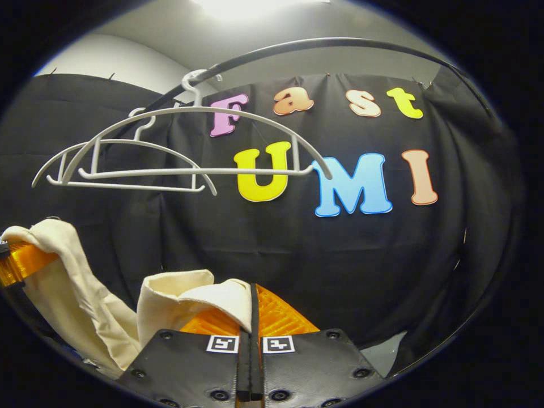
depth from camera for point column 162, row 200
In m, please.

Approximately 0.882 m.

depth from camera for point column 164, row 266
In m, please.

Approximately 0.807 m.

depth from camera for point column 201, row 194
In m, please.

Approximately 0.832 m.

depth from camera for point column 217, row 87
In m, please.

Approximately 1.894 m.

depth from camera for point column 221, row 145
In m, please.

Approximately 0.896 m.

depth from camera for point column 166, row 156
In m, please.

Approximately 0.950 m.

